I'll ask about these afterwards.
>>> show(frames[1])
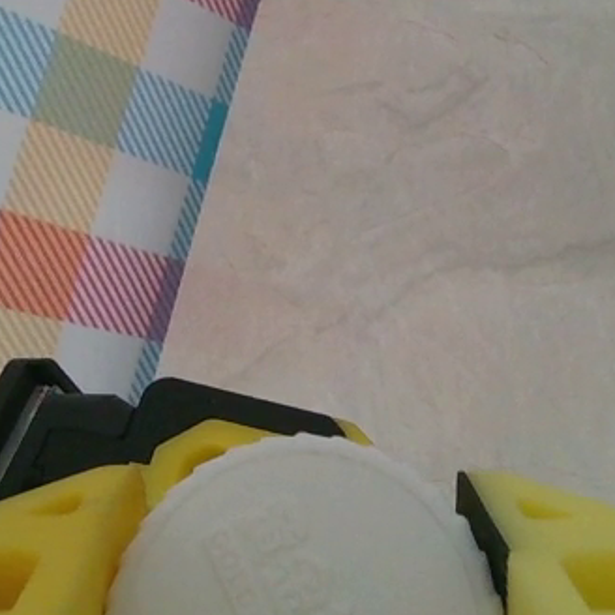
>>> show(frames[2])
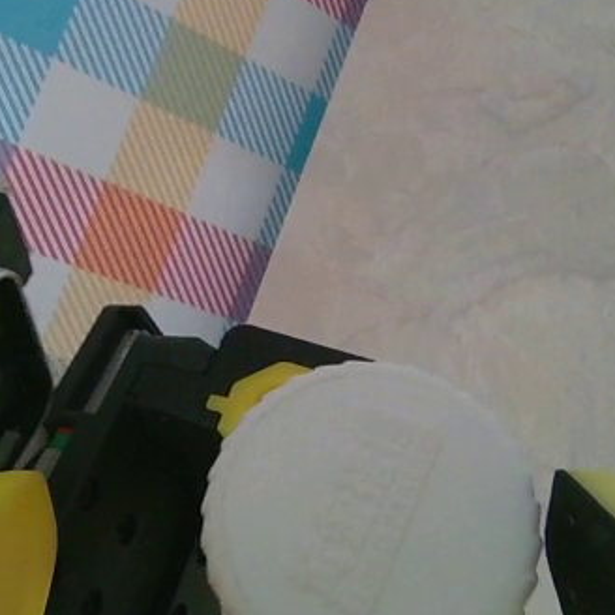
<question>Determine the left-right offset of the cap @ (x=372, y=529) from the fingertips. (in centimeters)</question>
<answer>My estimate is 0.8 cm to the right.</answer>
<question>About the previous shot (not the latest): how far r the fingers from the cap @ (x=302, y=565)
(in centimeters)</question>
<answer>My estimate: 1.5 cm.</answer>
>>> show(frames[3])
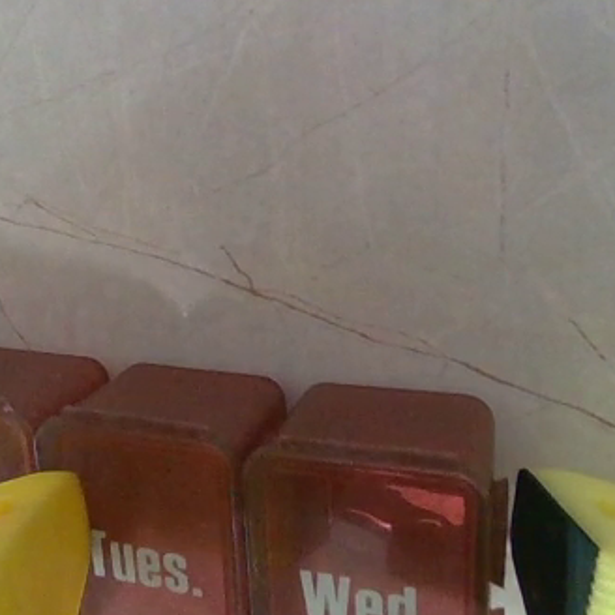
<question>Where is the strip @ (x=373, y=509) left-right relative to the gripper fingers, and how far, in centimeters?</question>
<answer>It's 0.8 cm to the right.</answer>
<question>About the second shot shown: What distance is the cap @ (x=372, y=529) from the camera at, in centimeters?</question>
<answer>Close to 8.4 cm.</answer>
